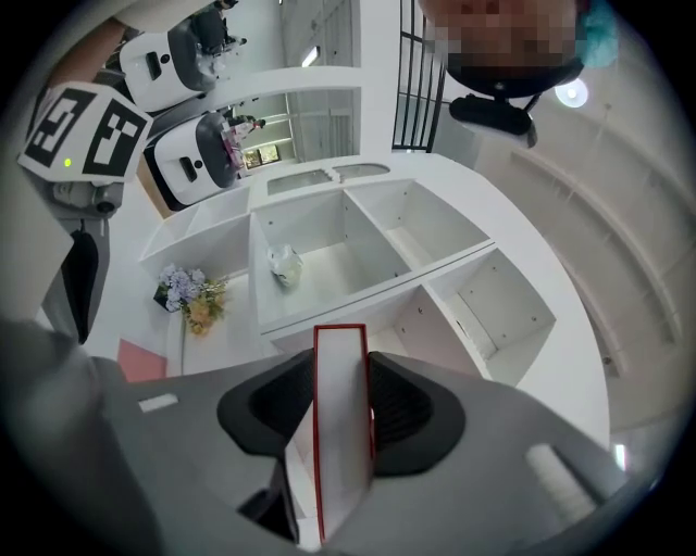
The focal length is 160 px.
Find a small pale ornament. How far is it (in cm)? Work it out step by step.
Position in the image: (285, 265)
Edges: (282, 244), (287, 286)
Size in pixels = sqrt((287 - 282)^2 + (286 - 244)^2) = 42 px
True size ≈ 13.4 cm
Depth = focal length * true size / size in pixels = 160 * 13.4 / 42 = 51.0 cm
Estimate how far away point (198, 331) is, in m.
0.438
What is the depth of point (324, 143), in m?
2.910
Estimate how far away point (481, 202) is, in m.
0.997
